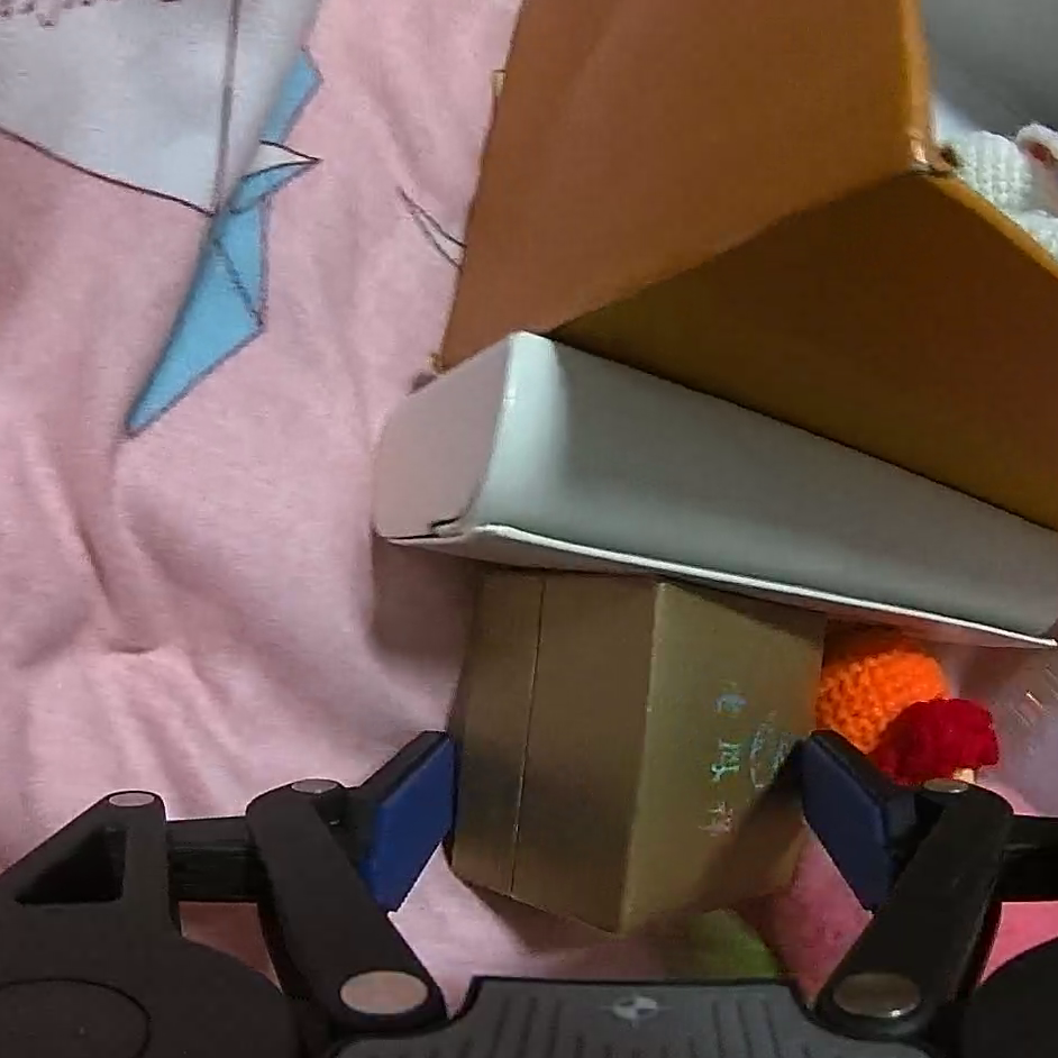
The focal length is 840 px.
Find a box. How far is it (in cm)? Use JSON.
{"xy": [626, 720], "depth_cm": 13.0}
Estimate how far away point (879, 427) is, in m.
0.14
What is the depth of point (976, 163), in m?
0.21
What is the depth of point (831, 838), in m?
0.13
